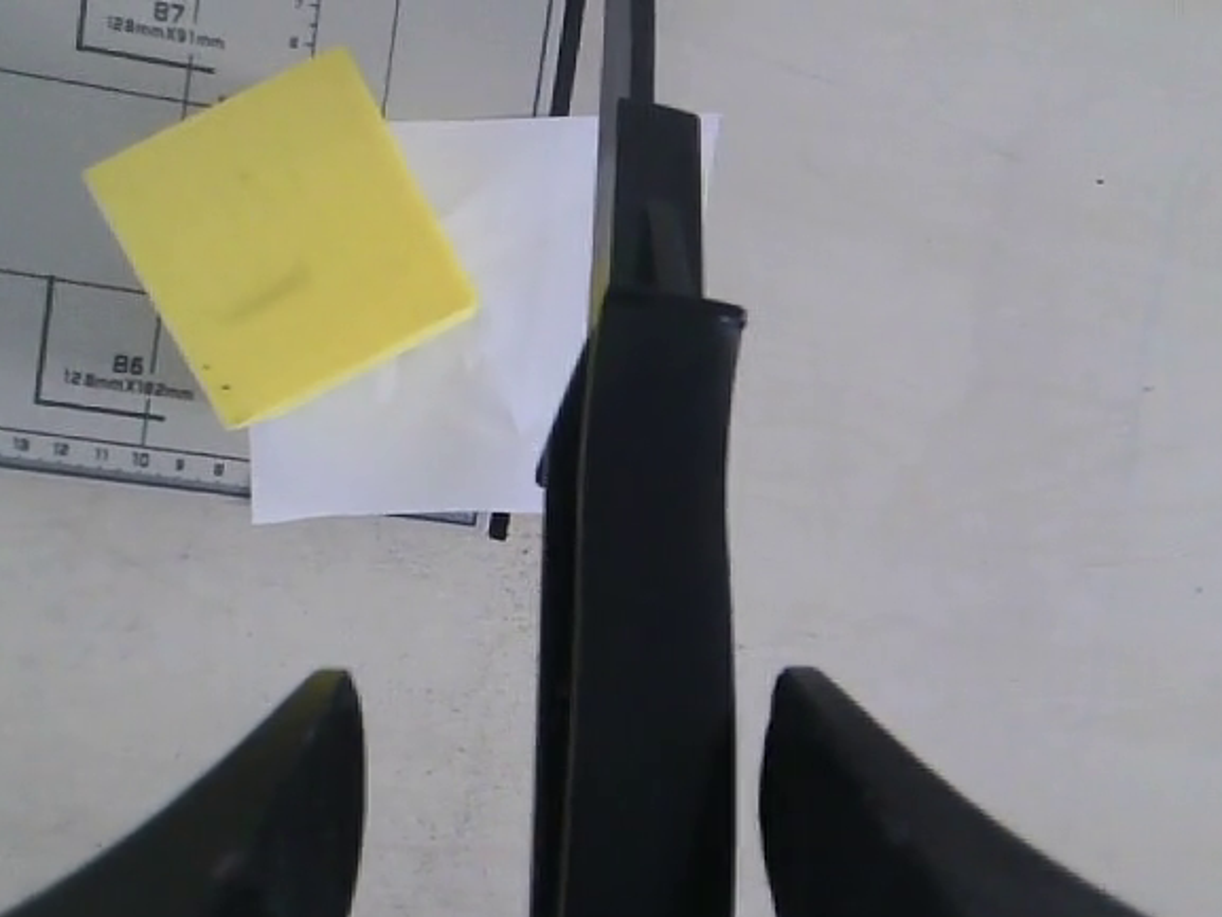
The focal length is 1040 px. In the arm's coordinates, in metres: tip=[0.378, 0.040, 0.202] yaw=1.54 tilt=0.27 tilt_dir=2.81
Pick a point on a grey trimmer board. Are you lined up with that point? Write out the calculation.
Grey trimmer board: pixel (26, 255)
Where the gripper would land: (567, 739)
Offset right in the image ≈ -0.126 m
Offset up in the image ≈ 0.067 m
Image right, in the arm's axes = (cos(yaw), sin(yaw)) = (cos(1.54), sin(1.54)) = (0.031, 1.000)
Image up, in the arm's axes = (-sin(yaw), cos(yaw)) = (-1.000, 0.031)
Move = offset right × image right + offset up × image up = -0.126 × (0.031, 1.000) + 0.067 × (-1.000, 0.031) = (-0.071, -0.124) m
Goal = tip + move = (0.378, 0.040) + (-0.071, -0.124) = (0.307, -0.084) m
Length of the move = √((-0.071)² + (-0.124)²) = 0.143 m
Lined up (within 0.02 m)? 0.143 ≥ 0.02, so no
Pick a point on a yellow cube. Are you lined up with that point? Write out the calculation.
Yellow cube: pixel (282, 236)
Where the gripper would land: (567, 739)
Offset right in the image ≈ -0.051 m
Offset up in the image ≈ 0.068 m
Image right, in the arm's axes = (cos(yaw), sin(yaw)) = (cos(1.54), sin(1.54)) = (0.031, 1.000)
Image up, in the arm's axes = (-sin(yaw), cos(yaw)) = (-1.000, 0.031)
Move = offset right × image right + offset up × image up = -0.051 × (0.031, 1.000) + 0.068 × (-1.000, 0.031) = (-0.070, -0.049) m
Goal = tip + move = (0.378, 0.040) + (-0.070, -0.049) = (0.308, -0.009) m
Length of the move = √((-0.070)² + (-0.049)²) = 0.085 m
Lined up (within 0.02 m)? 0.085 ≥ 0.02, so no
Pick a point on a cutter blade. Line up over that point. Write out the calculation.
Cutter blade: pixel (640, 638)
Where the gripper would land: (567, 739)
Offset right in the image ≈ 0.006 m
Offset up in the image ≈ 0.015 m
Image right, in the arm's axes = (cos(yaw), sin(yaw)) = (cos(1.54), sin(1.54)) = (0.031, 1.000)
Image up, in the arm's axes = (-sin(yaw), cos(yaw)) = (-1.000, 0.031)
Move = offset right × image right + offset up × image up = 0.006 × (0.031, 1.000) + 0.015 × (-1.000, 0.031) = (-0.015, 0.006) m
Goal = tip + move = (0.378, 0.040) + (-0.015, 0.006) = (0.363, 0.046) m
Length of the move = √((-0.015)² + 0.006²) = 0.016 m
Lined up to begin with (within 0.02 m)? 0.016 < 0.02, so yes
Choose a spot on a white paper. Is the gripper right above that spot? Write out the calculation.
White paper: pixel (473, 405)
Where the gripper would land: (567, 739)
Offset right in the image ≈ -0.010 m
Offset up in the image ≈ 0.032 m
Image right, in the arm's axes = (cos(yaw), sin(yaw)) = (cos(1.54), sin(1.54)) = (0.031, 1.000)
Image up, in the arm's axes = (-sin(yaw), cos(yaw)) = (-1.000, 0.031)
Move = offset right × image right + offset up × image up = -0.010 × (0.031, 1.000) + 0.032 × (-1.000, 0.031) = (-0.032, -0.009) m
Goal = tip + move = (0.378, 0.040) + (-0.032, -0.009) = (0.346, 0.031) m
Length of the move = √((-0.032)² + (-0.009)²) = 0.033 m
Lined up (within 0.02 m)? 0.033 ≥ 0.02, so no
